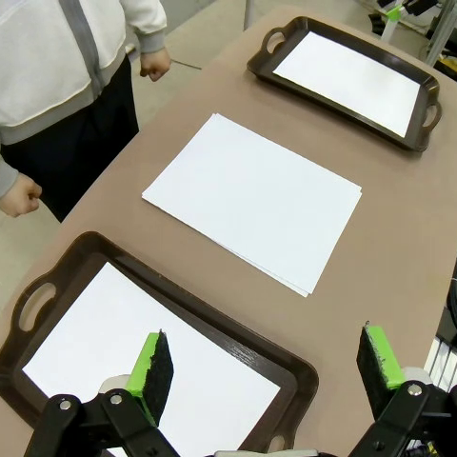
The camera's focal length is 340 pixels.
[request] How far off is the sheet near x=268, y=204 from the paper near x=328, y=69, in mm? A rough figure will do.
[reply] About 375 millimeters
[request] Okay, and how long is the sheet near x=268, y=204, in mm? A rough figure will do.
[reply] About 294 millimeters
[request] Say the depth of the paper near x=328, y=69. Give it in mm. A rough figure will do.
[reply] About 686 millimeters
